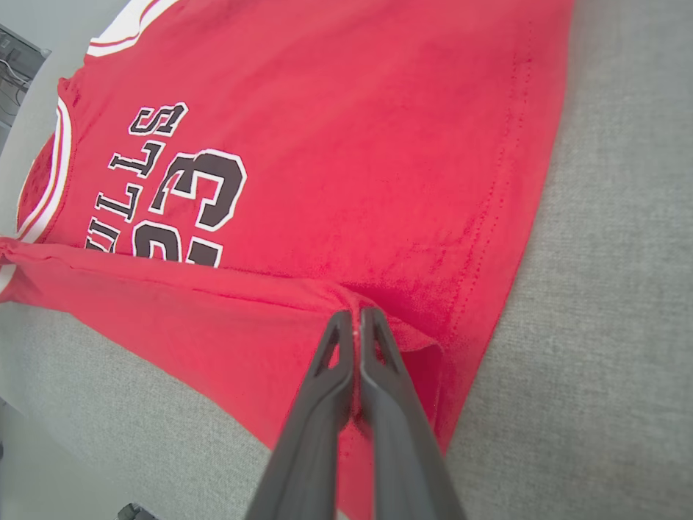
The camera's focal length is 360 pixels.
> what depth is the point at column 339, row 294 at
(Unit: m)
0.137 meters
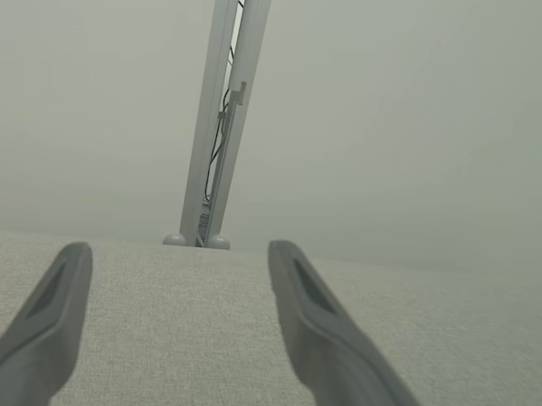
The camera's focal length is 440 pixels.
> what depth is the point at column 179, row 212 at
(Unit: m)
0.728 meters
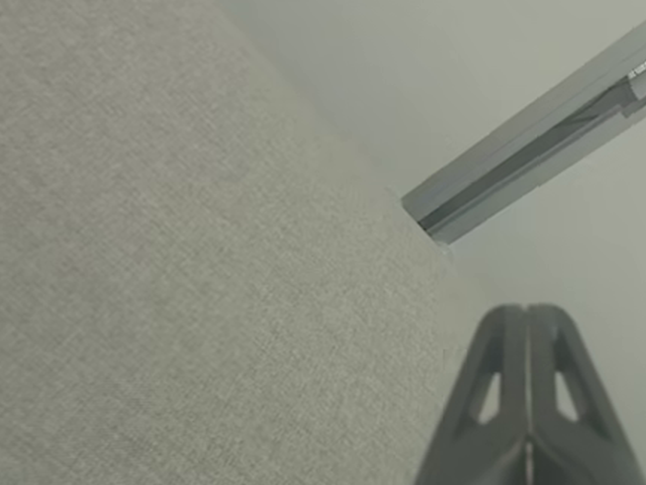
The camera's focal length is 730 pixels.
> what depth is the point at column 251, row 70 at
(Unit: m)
0.403 meters
